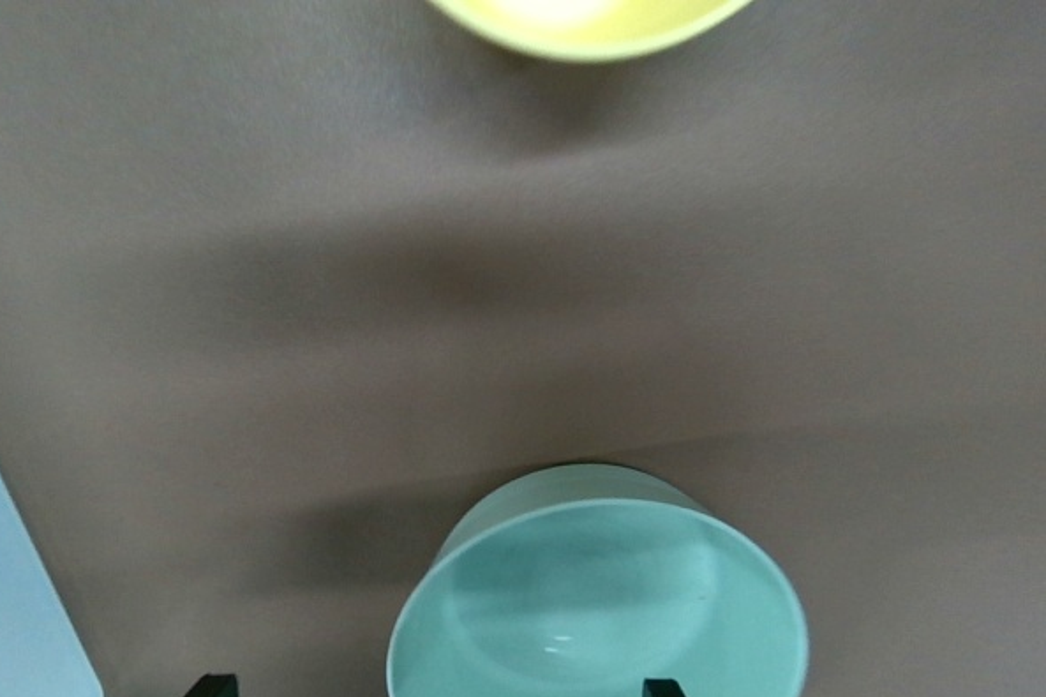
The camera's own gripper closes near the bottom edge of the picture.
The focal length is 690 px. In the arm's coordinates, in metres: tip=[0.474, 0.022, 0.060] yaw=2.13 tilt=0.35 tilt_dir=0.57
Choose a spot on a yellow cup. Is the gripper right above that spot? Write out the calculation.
Yellow cup: at (570, 30)
Spot straight below the gripper: (454, 533)
Offset right in the image ~ 0.034 m
Offset up in the image ~ 0.144 m
Image right, in the arm's axes = (cos(yaw), sin(yaw)) = (cos(2.13), sin(2.13)) = (-0.531, 0.848)
Image up, in the arm's axes = (-sin(yaw), cos(yaw)) = (-0.848, -0.531)
Move = offset right * image right + offset up * image up = 0.034 * (-0.531, 0.848) + 0.144 * (-0.848, -0.531) = (-0.140, -0.048) m
Target = tip + move = (0.474, 0.022) + (-0.140, -0.048) = (0.334, -0.026) m
Length of the move = sqrt((-0.140)**2 + (-0.048)**2) = 0.148 m
Lined up (within 0.02 m)? 0.148 >= 0.02, so no
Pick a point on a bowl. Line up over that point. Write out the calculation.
Bowl: at (584, 583)
Spot straight below the gripper: (454, 533)
Offset right in the image ~ 0.044 m
Offset up in the image ~ -0.022 m
Image right, in the arm's axes = (cos(yaw), sin(yaw)) = (cos(2.13), sin(2.13)) = (-0.531, 0.848)
Image up, in the arm's axes = (-sin(yaw), cos(yaw)) = (-0.848, -0.531)
Move = offset right * image right + offset up * image up = 0.044 * (-0.531, 0.848) + (-0.022) * (-0.848, -0.531) = (-0.005, 0.049) m
Target = tip + move = (0.474, 0.022) + (-0.005, 0.049) = (0.469, 0.071) m
Length of the move = sqrt((-0.005)**2 + 0.049**2) = 0.049 m
Lined up already (within 0.02 m)? 0.049 >= 0.02, so no
